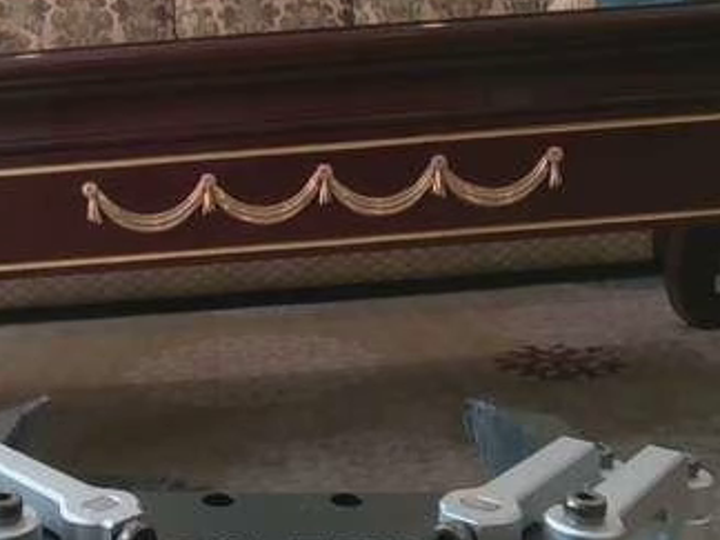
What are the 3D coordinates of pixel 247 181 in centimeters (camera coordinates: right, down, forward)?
(-10.6, -8.4, 80.8)

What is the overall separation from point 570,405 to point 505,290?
802 millimetres

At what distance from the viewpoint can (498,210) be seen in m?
0.856

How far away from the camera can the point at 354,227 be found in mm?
836

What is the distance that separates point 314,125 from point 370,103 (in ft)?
0.180

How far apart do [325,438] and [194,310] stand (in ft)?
2.899

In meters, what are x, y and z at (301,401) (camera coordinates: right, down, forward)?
(-0.093, 0.198, 1.339)

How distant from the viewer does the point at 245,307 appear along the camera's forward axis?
200.2 centimetres

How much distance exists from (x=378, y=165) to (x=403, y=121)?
47 millimetres

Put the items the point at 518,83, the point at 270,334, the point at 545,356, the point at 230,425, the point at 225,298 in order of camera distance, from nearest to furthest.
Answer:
the point at 518,83 < the point at 230,425 < the point at 545,356 < the point at 270,334 < the point at 225,298

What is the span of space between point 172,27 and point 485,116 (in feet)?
5.799

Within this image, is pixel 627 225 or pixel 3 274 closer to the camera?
pixel 3 274

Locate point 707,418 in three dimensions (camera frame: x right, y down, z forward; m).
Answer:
(0.443, 0.190, 1.224)

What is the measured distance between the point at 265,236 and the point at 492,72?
0.845 feet

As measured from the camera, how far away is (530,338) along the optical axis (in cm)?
164.3

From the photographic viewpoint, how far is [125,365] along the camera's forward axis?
1568 millimetres

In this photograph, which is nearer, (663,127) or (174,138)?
(174,138)

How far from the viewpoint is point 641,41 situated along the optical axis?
82.7 cm

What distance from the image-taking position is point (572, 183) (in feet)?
2.826

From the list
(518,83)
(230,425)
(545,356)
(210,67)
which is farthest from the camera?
(545,356)

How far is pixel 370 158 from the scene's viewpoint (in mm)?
822

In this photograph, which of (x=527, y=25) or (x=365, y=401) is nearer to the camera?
(x=527, y=25)

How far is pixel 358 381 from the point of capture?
1.432m
